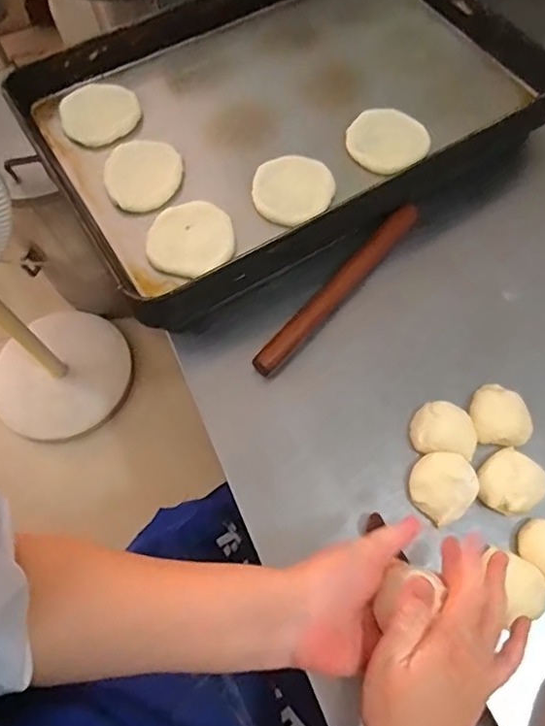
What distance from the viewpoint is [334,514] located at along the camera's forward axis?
1.789 feet

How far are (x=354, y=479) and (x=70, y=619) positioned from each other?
304 mm

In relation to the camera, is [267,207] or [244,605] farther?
[267,207]

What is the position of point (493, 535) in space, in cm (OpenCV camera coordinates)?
(21.1, 16.3, 52.1)

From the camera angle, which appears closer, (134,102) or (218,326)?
(218,326)

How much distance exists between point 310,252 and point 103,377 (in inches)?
38.20

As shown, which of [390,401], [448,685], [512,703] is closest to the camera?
[448,685]

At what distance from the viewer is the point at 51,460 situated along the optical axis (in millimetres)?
1428

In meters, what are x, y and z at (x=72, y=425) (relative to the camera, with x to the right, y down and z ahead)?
(-0.506, 0.157, 1.426)

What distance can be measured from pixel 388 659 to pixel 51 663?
20.5 centimetres

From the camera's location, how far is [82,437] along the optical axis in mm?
1426

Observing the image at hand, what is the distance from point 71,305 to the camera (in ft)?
4.74

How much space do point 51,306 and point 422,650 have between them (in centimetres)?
131.6

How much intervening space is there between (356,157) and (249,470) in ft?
1.29

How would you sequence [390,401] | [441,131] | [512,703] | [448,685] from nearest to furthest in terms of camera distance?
1. [448,685]
2. [512,703]
3. [390,401]
4. [441,131]

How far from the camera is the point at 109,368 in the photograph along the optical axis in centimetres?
145.4

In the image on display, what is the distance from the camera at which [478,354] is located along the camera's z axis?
59.8 centimetres

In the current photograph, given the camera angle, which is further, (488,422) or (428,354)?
(428,354)

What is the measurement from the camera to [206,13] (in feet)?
2.46

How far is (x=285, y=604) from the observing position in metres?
0.35

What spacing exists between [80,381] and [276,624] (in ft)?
3.96

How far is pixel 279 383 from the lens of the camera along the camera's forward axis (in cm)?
61.4

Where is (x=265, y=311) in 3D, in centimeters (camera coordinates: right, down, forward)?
(-0.7, -6.0, 63.5)
